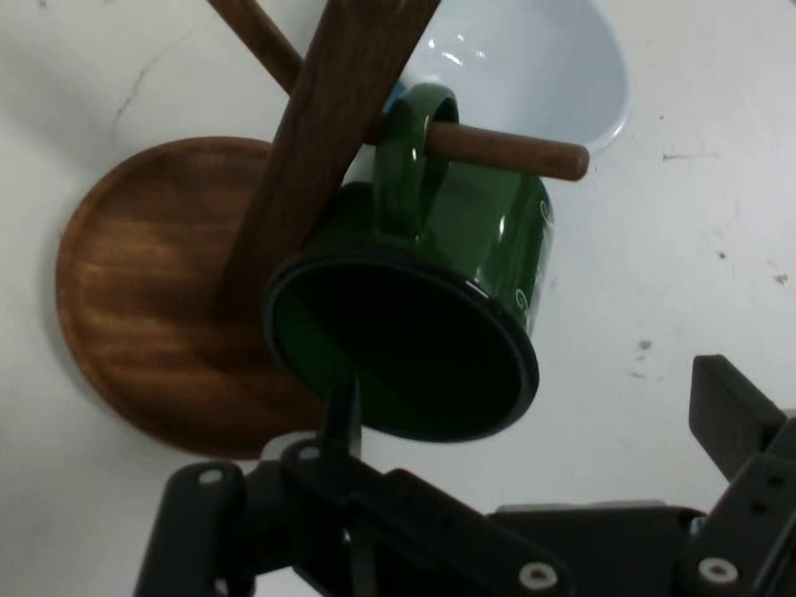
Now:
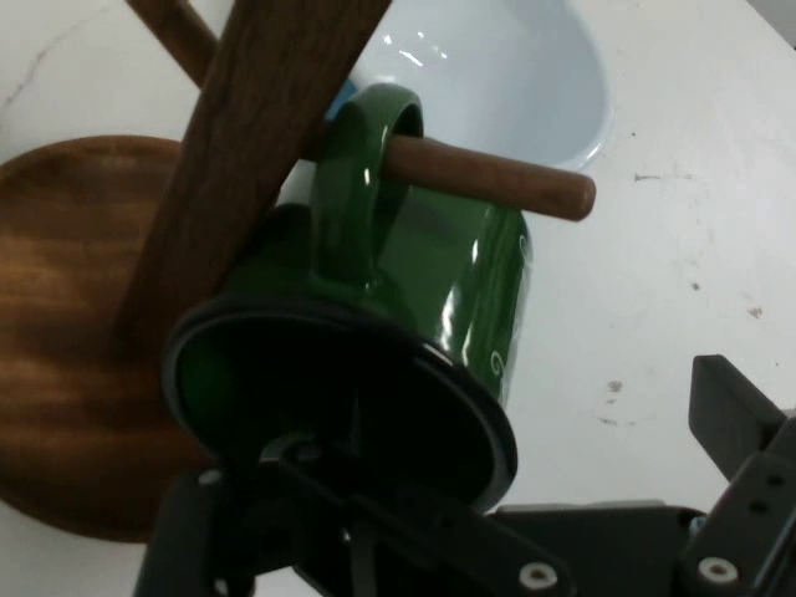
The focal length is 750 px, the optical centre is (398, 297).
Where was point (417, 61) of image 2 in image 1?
[458, 61]
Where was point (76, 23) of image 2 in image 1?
[171, 43]
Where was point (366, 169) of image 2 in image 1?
[413, 149]
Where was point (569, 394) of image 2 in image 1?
[601, 351]
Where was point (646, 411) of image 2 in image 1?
[673, 365]
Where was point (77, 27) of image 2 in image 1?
[172, 48]
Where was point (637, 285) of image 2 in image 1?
[665, 254]
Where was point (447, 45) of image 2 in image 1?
[484, 45]
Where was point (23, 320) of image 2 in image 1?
[144, 286]
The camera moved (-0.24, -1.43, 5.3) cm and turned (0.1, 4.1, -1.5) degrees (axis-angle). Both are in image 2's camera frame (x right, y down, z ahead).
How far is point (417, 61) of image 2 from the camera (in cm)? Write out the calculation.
Match in image 1: (458, 61)
Lens distortion: small
Corrected for the turn = (458, 61) rotated by (-0.1, -4.1, 1.5) degrees = (410, 64)
Shift in x = 410 - 417 = -7 px, too small to triangulate
Depth by eye ~ 38.2 cm
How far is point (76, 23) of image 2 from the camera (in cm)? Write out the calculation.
Match in image 1: (171, 43)
Lens distortion: small
Corrected for the turn = (171, 43) rotated by (-0.1, -4.1, 1.5) degrees = (118, 32)
Shift in x = 118 - 76 = 42 px
Pixels from centre = 118 - 398 = -280 px
Depth = (focal length * move right - pixels from centre * move ahead) / shift = (750 * (-0.24) - (-280) * 5.3) / 42 = (-180 - (-1484)) / 42 = 1304 / 42 = 31.0 cm
